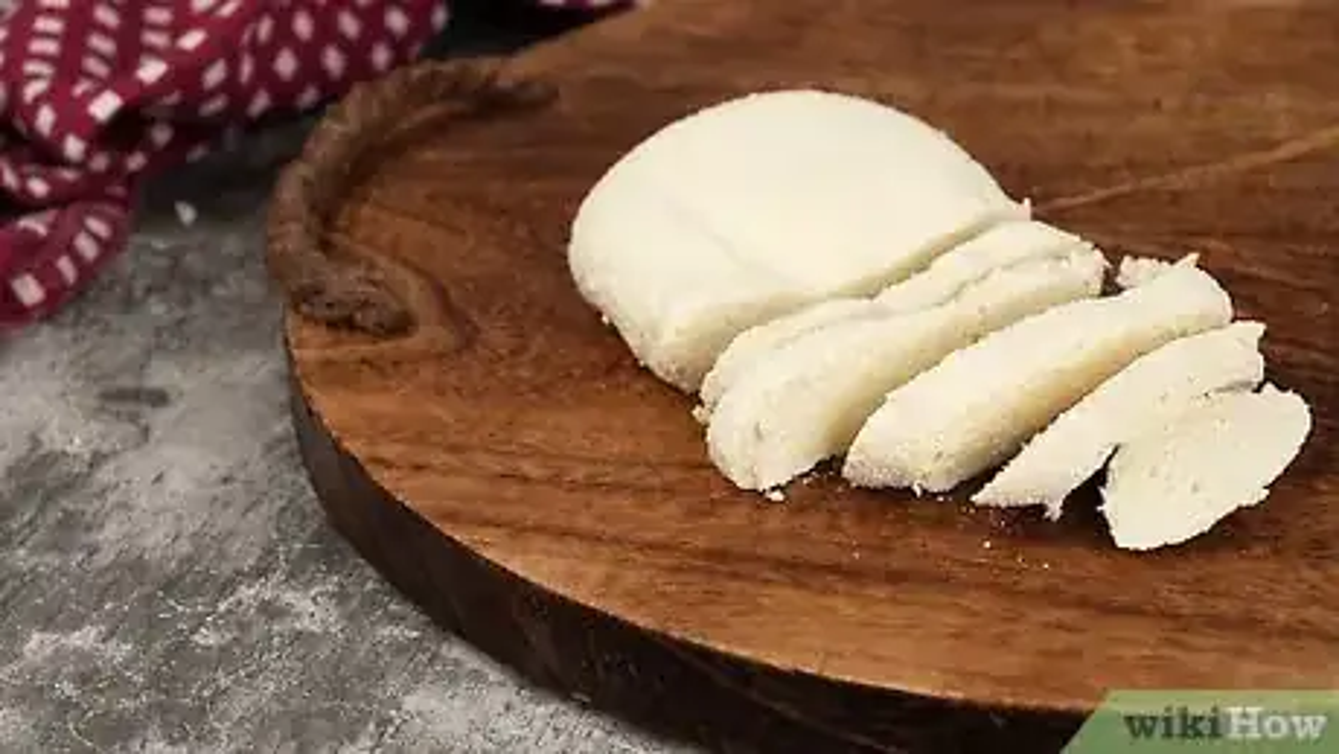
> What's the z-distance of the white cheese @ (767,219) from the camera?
74.6 centimetres
